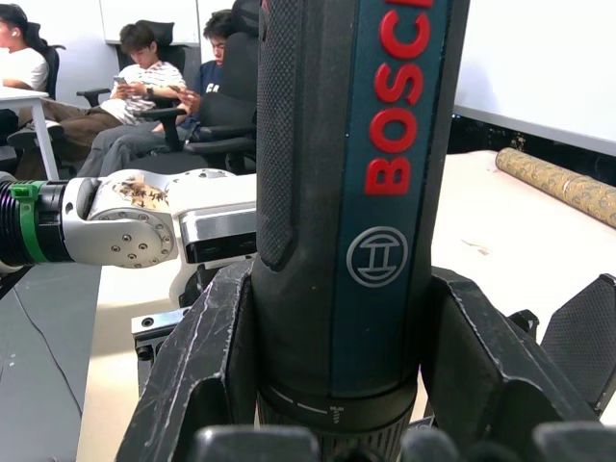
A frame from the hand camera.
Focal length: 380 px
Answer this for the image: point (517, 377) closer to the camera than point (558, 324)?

yes

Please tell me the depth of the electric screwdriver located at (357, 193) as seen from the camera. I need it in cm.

roughly 6.1 cm

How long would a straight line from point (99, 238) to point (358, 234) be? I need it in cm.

roughly 23.1 cm

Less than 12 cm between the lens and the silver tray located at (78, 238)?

not in this picture

